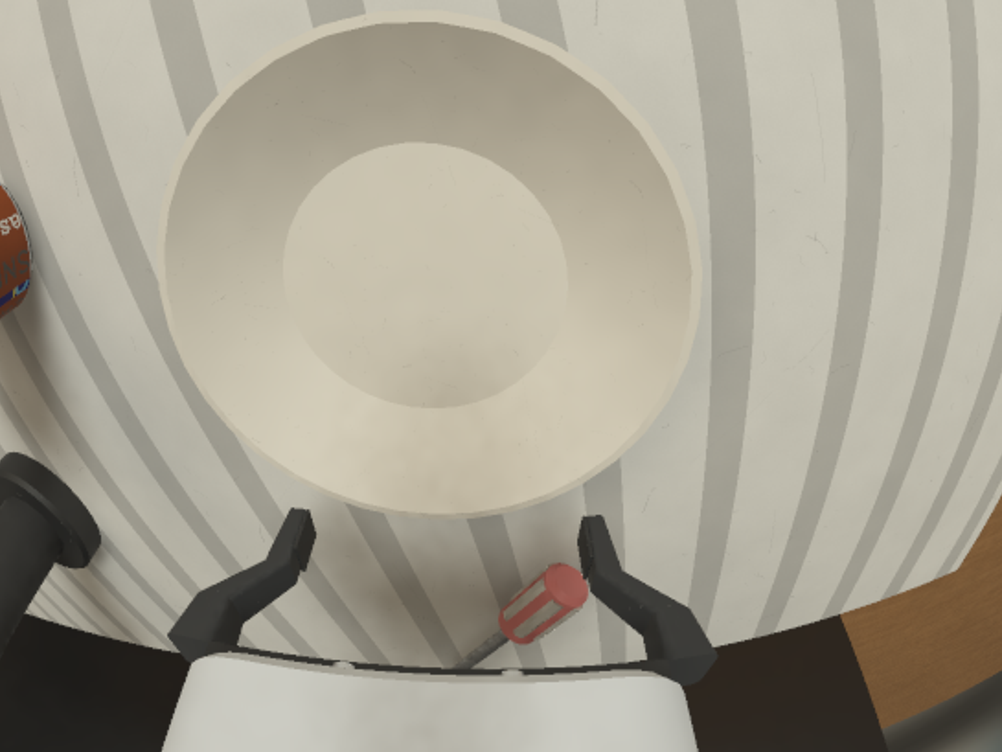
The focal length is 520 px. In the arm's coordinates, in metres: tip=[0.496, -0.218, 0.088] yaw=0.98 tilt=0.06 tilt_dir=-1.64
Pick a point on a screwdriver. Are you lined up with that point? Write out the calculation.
Screwdriver: at (534, 611)
Going straight down, the gripper lands at: (456, 442)
Offset right in the image ≈ 0.034 m
Offset up in the image ≈ -0.092 m
Image right, in the arm's axes = (cos(yaw), sin(yaw)) = (cos(0.98), sin(0.98)) = (0.557, 0.830)
Image up, in the arm's axes = (-sin(yaw), cos(yaw)) = (-0.830, 0.557)
Move = offset right × image right + offset up × image up = 0.034 × (0.557, 0.830) + (-0.092) × (-0.830, 0.557) = (0.095, -0.023) m
Target = tip + move = (0.496, -0.218) + (0.095, -0.023) = (0.591, -0.241) m
Length of the move = √(0.095² + (-0.023)²) = 0.098 m
Lined up (within 0.02 m)? 0.098 ≥ 0.02, so no
